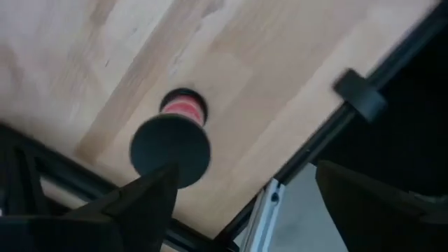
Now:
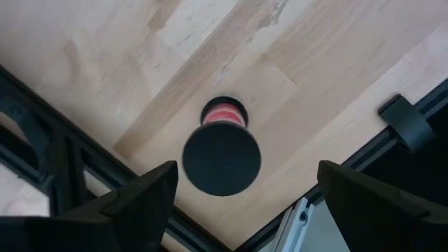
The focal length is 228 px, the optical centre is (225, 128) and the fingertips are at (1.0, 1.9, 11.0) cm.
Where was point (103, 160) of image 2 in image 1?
[64, 167]
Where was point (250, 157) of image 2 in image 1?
[198, 148]
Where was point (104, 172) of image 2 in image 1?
[66, 179]
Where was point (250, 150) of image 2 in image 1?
[196, 141]
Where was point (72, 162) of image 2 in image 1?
[25, 174]
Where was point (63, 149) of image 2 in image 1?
[14, 160]
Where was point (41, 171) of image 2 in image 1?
out of view
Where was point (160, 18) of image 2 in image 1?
[103, 9]
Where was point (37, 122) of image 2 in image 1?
out of view
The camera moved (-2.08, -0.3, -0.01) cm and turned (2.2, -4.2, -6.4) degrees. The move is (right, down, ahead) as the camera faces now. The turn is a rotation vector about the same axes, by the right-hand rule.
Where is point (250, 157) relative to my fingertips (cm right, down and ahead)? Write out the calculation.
In image 1: (198, 148)
Lens distortion: small
Without the rotation = (198, 148) rotated by (-2.2, 4.2, 6.4) degrees = (212, 154)
Shift in x = 212 - 250 = -38 px
Pixels from centre = 212 - 225 = -13 px
Depth = (focal length · move right - pixels from centre · move ahead) / shift = (228 · (-2.08) - (-13) · (-0.01)) / (-38) = (-474.24 - 0.13) / (-38) = -474.37 / (-38) = 12.5 cm
Right of the camera = (x - centre x) · depth / focal length = (250 - 225) · 12.5 / 228 = 1.4 cm
Down from the camera = (y - centre y) · depth / focal length = (157 - 128) · 12.5 / 228 = 1.6 cm
Offset = (right, down, depth) - fingertips = (1.4, 1.6, 12.5) - (1.0, 1.9, 11.0) = (0.4, -0.3, 1.5) cm
Is that point where the fingertips would close? no
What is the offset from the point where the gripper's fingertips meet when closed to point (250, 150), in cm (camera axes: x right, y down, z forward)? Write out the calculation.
In image 1: (196, 141)
Lens distortion: small
Without the rotation = (196, 141) rotated by (-2.2, 4.2, 6.4) degrees = (211, 147)
Shift in x = 211 - 250 = -39 px
Pixels from centre = 211 - 225 = -14 px
Depth = (focal length · move right - pixels from centre · move ahead) / shift = (228 · (-2.08) - (-14) · (-0.01)) / (-39) = (-474.24 - 0.14) / (-39) = -474.38 / (-39) = 12.2 cm
Right of the camera = (x - centre x) · depth / focal length = (250 - 225) · 12.2 / 228 = 1.3 cm
Down from the camera = (y - centre y) · depth / focal length = (150 - 128) · 12.2 / 228 = 1.2 cm
Offset = (right, down, depth) - fingertips = (1.3, 1.2, 12.2) - (1.0, 1.9, 11.0) = (0.3, -0.7, 1.2) cm
Is that point where the fingertips would close? maybe
